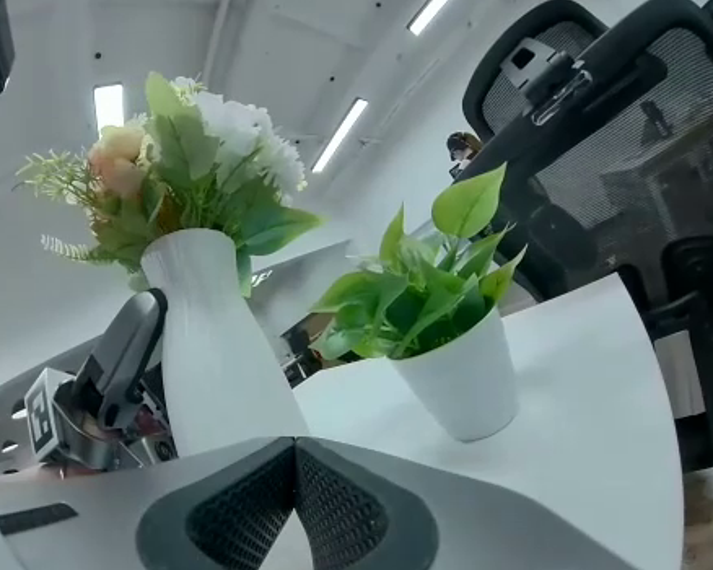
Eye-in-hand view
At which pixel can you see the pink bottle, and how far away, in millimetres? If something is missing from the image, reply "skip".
skip

